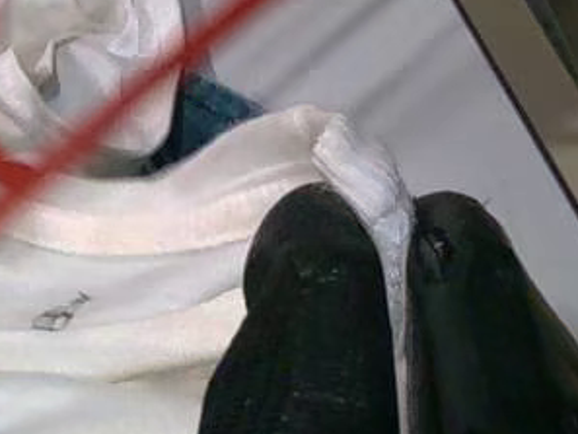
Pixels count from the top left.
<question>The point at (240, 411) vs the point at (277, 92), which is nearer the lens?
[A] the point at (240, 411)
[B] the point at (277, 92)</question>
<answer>[A]</answer>
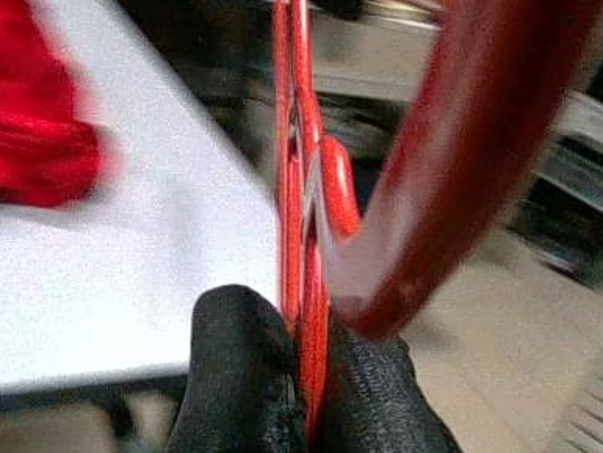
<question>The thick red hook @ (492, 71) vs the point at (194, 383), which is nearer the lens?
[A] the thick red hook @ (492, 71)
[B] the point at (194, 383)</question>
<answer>[A]</answer>
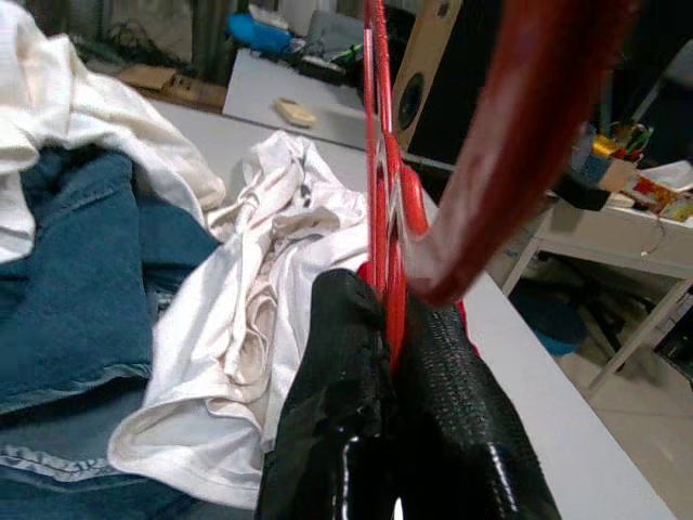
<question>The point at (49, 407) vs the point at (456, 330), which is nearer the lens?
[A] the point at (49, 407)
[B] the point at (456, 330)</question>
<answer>[B]</answer>
